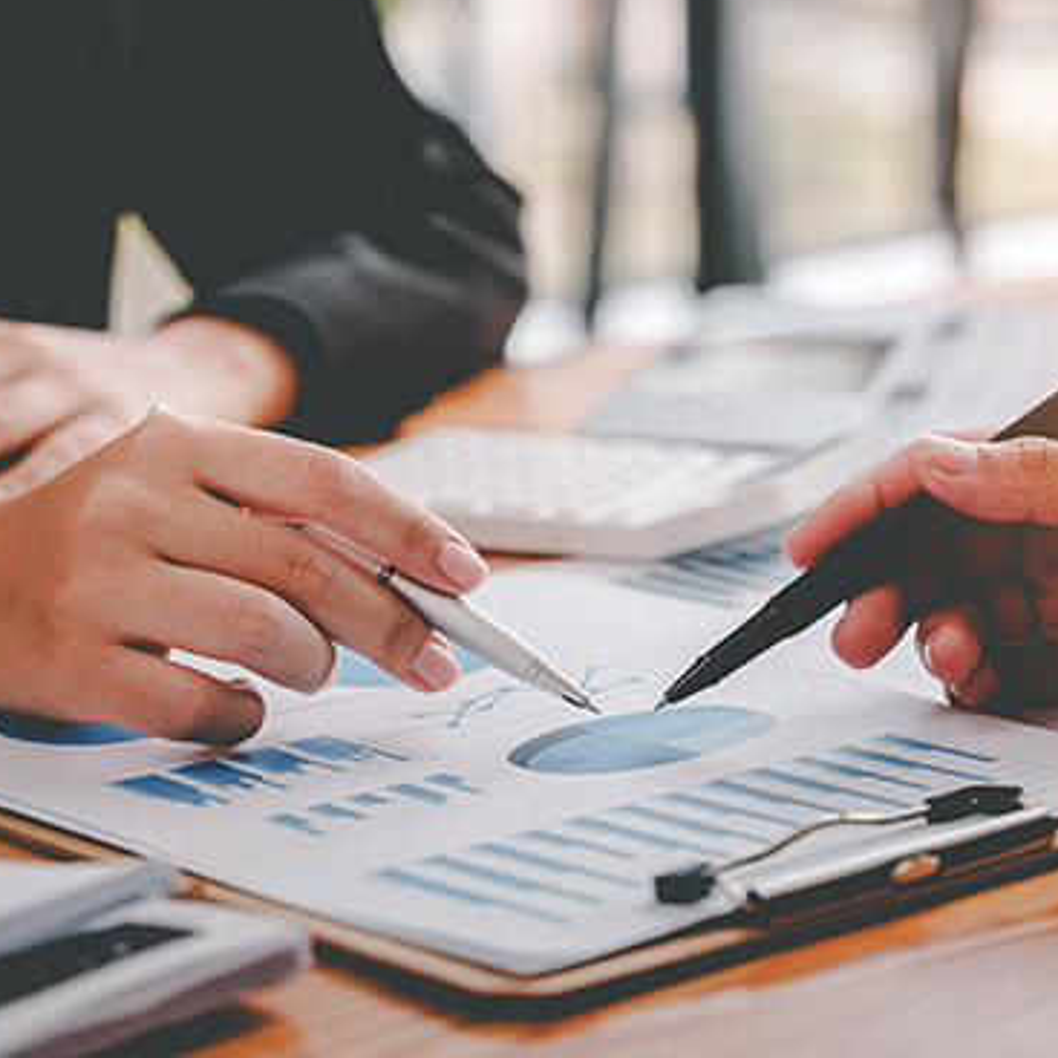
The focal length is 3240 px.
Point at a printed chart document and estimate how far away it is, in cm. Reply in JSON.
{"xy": [500, 782], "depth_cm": 68.1}
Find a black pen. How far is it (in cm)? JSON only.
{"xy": [921, 517], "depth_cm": 73.0}
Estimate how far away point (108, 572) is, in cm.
71.5
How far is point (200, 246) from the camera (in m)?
1.164
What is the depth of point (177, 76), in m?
1.152
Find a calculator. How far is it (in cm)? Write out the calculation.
Pixel: (612, 485)
Edges: (370, 468), (889, 451)
Size in the image = √((889 - 370)² + (468 - 451)²) = 519 px
True size ≈ 14.3 cm
Depth = focal length × true size / size in the image = 3240 × 14.3 / 519 = 89.3 cm
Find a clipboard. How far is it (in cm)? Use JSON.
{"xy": [629, 964], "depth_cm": 60.5}
